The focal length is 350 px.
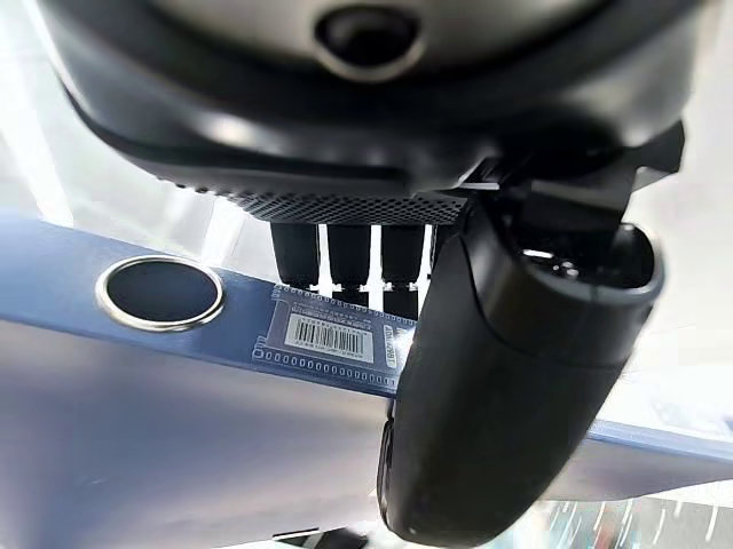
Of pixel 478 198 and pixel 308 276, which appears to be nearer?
pixel 478 198

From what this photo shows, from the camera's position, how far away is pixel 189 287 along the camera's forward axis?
0.097m

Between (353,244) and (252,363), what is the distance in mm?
57

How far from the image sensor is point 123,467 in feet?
0.426

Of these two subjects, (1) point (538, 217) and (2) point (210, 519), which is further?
(2) point (210, 519)

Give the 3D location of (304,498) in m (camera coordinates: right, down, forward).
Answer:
(-0.032, 0.087, 0.143)

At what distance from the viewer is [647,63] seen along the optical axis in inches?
1.77

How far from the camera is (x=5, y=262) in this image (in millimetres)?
85

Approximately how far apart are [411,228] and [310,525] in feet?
0.477

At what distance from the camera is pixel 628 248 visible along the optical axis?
59 millimetres

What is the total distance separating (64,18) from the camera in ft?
0.145

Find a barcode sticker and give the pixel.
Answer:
[335, 335]

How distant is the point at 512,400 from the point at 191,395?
9.1 cm

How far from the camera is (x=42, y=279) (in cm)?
8.7

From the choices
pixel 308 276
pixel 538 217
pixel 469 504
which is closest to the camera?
pixel 538 217

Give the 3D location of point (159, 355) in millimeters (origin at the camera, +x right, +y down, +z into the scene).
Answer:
(-60, 18, 94)

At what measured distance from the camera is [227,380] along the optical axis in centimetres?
10.0
